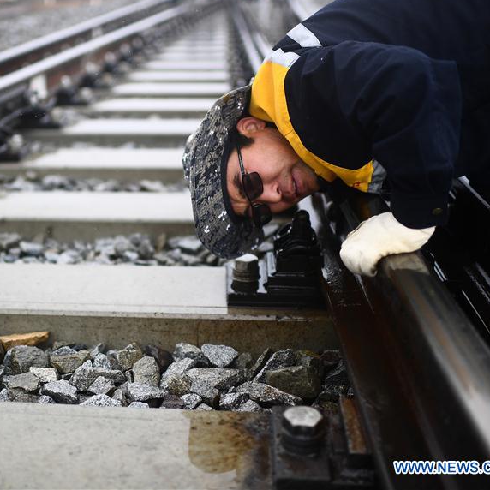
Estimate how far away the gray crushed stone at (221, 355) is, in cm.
231.2
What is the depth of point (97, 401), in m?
2.066
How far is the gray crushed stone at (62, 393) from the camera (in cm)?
210.7
